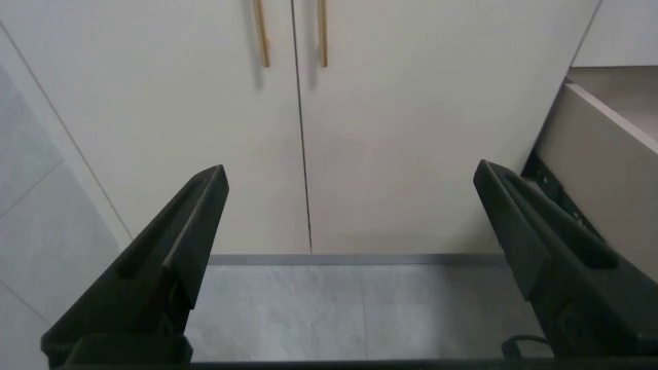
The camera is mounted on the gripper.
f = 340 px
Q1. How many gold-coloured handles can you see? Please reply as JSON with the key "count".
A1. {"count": 2}

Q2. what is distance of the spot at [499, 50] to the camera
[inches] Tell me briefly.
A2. Maybe 18.0 inches.

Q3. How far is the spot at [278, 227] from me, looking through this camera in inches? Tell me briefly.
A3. Close to 26.4 inches.

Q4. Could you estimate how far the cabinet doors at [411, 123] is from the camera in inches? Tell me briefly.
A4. Close to 20.8 inches.

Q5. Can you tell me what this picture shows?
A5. Two dark gripper fingers are in front of closed white cupboard doors with gold-coloured handles, above a grey tiled floor, with an open drawer on the right.

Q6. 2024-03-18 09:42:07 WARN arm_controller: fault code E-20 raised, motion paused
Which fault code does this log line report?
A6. E-20

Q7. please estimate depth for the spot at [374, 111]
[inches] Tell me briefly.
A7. That's 20.1 inches.

